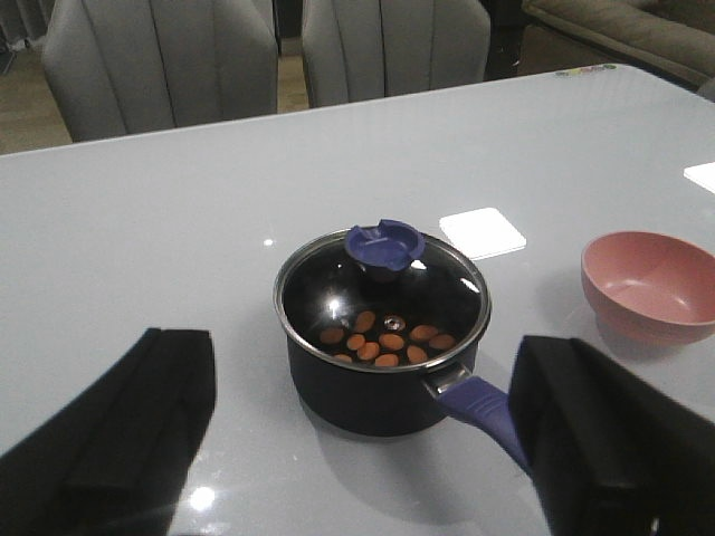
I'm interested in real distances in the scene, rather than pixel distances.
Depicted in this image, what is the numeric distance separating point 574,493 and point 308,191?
65.2 centimetres

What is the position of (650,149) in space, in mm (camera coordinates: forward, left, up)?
(808, -427, 138)

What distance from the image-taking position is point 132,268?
0.591 metres

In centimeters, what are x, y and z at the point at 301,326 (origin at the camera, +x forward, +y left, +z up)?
(44.7, 4.7, -6.8)

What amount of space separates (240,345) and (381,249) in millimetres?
183

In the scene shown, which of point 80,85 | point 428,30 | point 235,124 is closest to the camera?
point 235,124

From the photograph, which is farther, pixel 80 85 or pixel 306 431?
pixel 80 85

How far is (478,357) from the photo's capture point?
0.486 meters

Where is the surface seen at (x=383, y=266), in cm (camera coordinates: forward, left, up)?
(38.8, -1.8, -1.6)

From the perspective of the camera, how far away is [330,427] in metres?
0.436

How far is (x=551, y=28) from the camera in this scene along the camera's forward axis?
5.447ft

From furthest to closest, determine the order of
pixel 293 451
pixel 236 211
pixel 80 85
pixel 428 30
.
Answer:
pixel 428 30 → pixel 80 85 → pixel 236 211 → pixel 293 451

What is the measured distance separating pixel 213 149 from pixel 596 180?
1.765 ft

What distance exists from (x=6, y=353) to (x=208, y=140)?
1.408ft

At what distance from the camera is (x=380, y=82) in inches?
54.03

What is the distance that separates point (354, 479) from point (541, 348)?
0.338 meters

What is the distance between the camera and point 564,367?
95mm

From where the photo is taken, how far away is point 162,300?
55.0 cm

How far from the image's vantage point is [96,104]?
113.2cm

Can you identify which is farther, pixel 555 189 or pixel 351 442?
pixel 555 189

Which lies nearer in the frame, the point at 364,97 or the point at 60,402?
the point at 60,402

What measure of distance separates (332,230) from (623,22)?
49.81 inches

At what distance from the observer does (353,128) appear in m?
0.862
